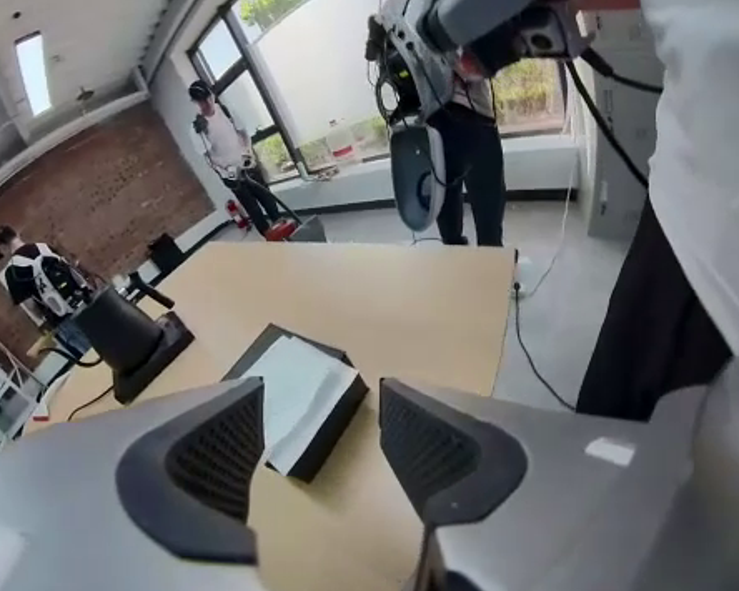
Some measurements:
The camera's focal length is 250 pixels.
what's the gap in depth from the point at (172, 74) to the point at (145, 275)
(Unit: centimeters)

95

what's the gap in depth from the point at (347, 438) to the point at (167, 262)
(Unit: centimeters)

254

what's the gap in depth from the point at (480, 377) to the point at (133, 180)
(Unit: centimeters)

211

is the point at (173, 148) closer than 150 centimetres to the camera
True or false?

False

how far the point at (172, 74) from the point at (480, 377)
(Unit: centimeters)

410

